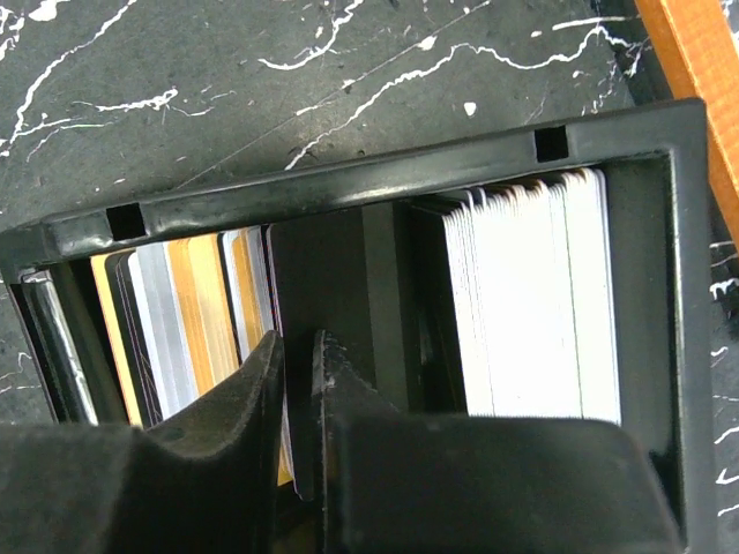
farther one between the spot at 479,381 and the spot at 536,471 = the spot at 479,381
farther one between the spot at 260,85 and the spot at 261,474 = the spot at 260,85
the spot at 251,64 distance from lens = 7in
viewer distance to the spot at 389,44 = 7in
the spot at 536,471 ↔ the spot at 251,64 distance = 7in
the spot at 335,58 depth estimate = 7in
d(the spot at 479,381, the spot at 261,474) = 3in
